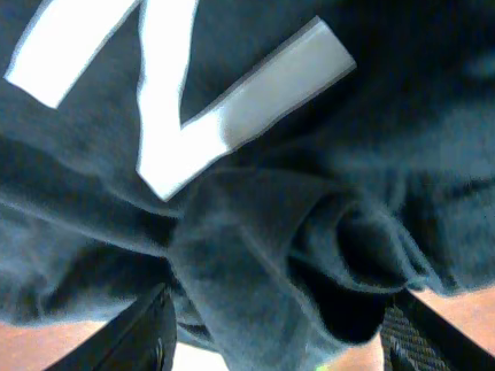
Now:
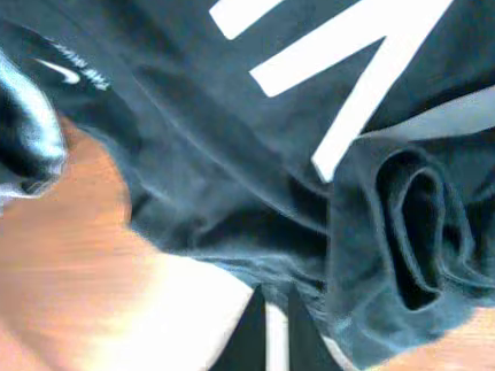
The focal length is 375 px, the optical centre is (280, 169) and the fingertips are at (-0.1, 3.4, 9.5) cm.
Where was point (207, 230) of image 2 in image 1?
[53, 289]
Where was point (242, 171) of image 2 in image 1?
[57, 211]
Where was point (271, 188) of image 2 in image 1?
[100, 222]
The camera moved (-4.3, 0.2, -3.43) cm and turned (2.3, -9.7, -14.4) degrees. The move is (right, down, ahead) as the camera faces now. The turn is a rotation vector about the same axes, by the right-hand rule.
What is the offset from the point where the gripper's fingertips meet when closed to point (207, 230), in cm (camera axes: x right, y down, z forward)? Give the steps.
Match in image 1: (53, 289)
Lens distortion: small
With the camera's turn undone = (53, 289) rotated by (-2.3, 9.7, 14.4) degrees = (108, 246)
Disparity in x = 108 - 207 = -99 px
Pixels from centre = 108 - 280 = -172 px
Depth = (focal length × move right - pixels from centre × move ahead) / disparity = (375 × (-4.3) - (-172) × (-3.43)) / (-99) = (-1612.5 - 589.96) / (-99) = -2202.46 / (-99) = 22.2 cm
Right of the camera = (x - centre x) × depth / focal length = (207 - 280) × 22.2 / 375 = -4.3 cm
Down from the camera = (y - centre y) × depth / focal length = (230 - 169) × 22.2 / 375 = 3.6 cm
Offset = (right, down, depth) - fingertips = (-4.3, 3.6, 22.2) - (-0.1, 3.4, 9.5) = (-4.2, 0.2, 12.7) cm
Would closing now pinch that exact spot? no
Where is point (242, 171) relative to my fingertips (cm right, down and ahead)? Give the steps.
Match in image 1: (57, 211)
Lens distortion: small
With the camera's turn undone = (57, 211) rotated by (-2.3, 9.7, 14.4) degrees = (130, 177)
Disparity in x = 130 - 242 = -112 px
Pixels from centre = 130 - 280 = -150 px
Depth = (focal length × move right - pixels from centre × move ahead) / disparity = (375 × (-4.3) - (-150) × (-3.43)) / (-112) = (-1612.5 - 514.5) / (-112) = -2127 / (-112) = 19.0 cm
Right of the camera = (x - centre x) × depth / focal length = (242 - 280) × 19.0 / 375 = -1.9 cm
Down from the camera = (y - centre y) × depth / focal length = (171 - 169) × 19.0 / 375 = 0.1 cm
Offset = (right, down, depth) - fingertips = (-1.9, 0.1, 19.0) - (-0.1, 3.4, 9.5) = (-1.8, -3.3, 9.5) cm
Would closing now pinch that exact spot? no
